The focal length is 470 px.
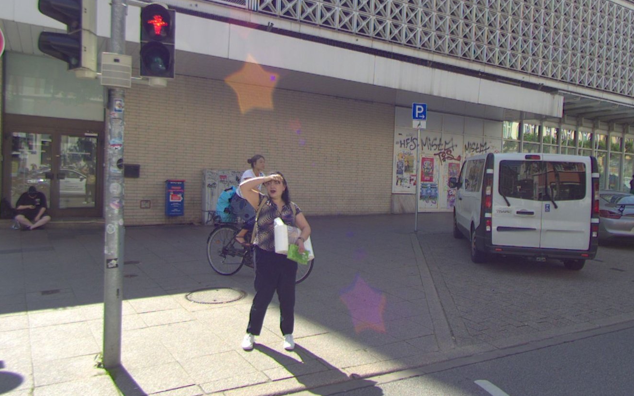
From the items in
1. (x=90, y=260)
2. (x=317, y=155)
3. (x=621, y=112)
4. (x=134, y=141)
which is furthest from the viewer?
(x=621, y=112)

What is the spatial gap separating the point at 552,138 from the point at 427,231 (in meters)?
12.7

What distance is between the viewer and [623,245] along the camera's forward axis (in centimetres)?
1082

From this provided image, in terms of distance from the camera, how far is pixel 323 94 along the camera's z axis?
14.9 m

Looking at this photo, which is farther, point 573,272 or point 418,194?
point 418,194

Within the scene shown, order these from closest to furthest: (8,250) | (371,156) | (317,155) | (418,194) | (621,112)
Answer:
(8,250) → (317,155) → (371,156) → (418,194) → (621,112)

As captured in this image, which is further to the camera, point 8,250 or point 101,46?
point 8,250

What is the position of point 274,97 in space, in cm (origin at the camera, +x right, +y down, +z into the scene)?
(-125, -288, 1409)

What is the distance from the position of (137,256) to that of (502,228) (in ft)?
19.8

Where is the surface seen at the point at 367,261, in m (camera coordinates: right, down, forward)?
(0.85, 1.03, 8.03)

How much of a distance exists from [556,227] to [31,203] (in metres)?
11.1

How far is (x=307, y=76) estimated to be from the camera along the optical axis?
1266 centimetres

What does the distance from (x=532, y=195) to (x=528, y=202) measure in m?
0.12

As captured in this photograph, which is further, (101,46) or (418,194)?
(418,194)

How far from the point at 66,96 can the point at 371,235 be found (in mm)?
8212

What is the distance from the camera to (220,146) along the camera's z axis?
13360 mm

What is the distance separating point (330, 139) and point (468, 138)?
622 cm

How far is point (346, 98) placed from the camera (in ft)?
50.5

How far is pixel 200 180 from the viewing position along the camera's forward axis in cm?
1298

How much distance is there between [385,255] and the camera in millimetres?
8525

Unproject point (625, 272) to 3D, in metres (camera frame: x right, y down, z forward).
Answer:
(5.23, 1.21, 7.98)

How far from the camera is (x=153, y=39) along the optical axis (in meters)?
3.73

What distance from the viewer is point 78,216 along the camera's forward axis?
1171 cm
